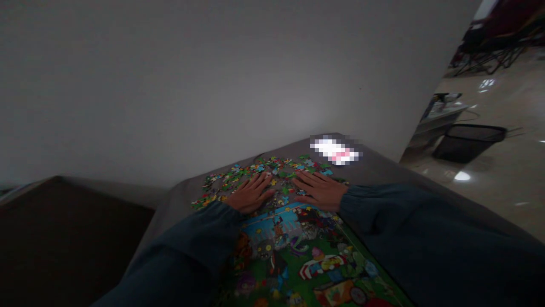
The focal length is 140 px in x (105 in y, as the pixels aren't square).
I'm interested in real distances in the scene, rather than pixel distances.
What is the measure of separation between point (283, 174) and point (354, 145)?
23.2 cm

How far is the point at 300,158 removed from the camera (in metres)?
0.46

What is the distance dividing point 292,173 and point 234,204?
0.19 metres

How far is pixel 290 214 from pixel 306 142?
325 millimetres

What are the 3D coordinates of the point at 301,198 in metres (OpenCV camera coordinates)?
(0.056, 0.133, 0.312)

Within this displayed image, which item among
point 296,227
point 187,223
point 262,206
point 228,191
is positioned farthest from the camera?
point 228,191

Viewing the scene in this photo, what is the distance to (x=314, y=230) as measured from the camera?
0.27m

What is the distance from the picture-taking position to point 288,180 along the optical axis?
39.2 cm

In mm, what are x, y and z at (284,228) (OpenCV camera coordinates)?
(17, 205, 284)

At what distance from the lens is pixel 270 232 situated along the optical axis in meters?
0.28

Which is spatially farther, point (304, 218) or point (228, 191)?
point (228, 191)

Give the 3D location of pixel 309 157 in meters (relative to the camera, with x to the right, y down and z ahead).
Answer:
(0.108, 0.014, 0.450)

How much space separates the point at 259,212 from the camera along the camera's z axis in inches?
13.17

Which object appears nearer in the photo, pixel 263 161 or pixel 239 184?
pixel 239 184

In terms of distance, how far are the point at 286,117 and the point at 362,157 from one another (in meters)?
0.37

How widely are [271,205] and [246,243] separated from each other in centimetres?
10.6

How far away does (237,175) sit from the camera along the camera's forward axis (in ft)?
1.54

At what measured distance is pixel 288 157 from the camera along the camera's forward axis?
478mm

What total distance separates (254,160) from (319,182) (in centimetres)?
26.8

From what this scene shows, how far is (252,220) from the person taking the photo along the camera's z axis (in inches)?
12.65

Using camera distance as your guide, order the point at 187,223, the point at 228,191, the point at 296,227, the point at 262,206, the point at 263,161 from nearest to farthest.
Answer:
the point at 187,223, the point at 296,227, the point at 262,206, the point at 228,191, the point at 263,161

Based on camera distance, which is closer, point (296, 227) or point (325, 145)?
point (296, 227)

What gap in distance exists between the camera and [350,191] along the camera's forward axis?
253 millimetres
